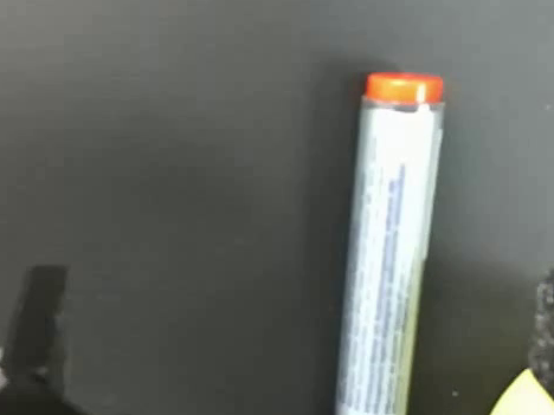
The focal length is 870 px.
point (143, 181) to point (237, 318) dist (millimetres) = 45
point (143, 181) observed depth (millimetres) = 218
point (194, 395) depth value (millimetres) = 234
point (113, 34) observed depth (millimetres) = 208
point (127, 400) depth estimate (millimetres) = 231
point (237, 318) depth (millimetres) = 231
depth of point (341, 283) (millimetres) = 233
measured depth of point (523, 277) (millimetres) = 241
